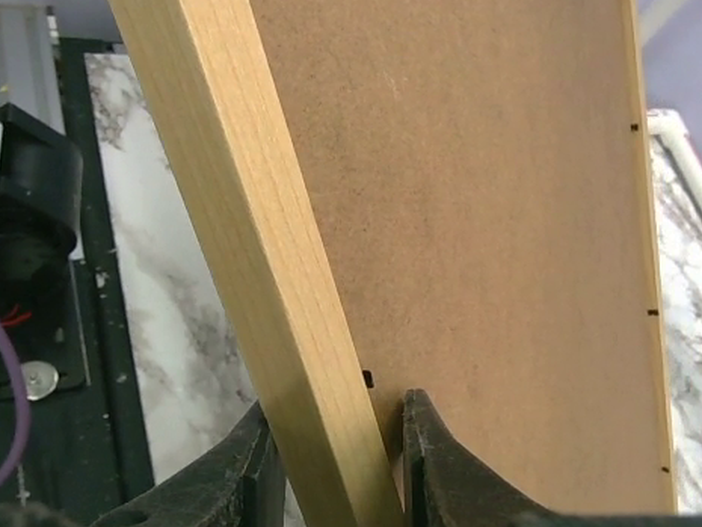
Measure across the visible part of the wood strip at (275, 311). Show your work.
True size ≈ 2.1 cm
Endpoints: (235, 327), (335, 289)
Size in the image = √((335 - 235)² + (327 - 289)²) = 107 px
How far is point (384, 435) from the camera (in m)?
0.144
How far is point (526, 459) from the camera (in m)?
0.216
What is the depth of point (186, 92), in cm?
9.8
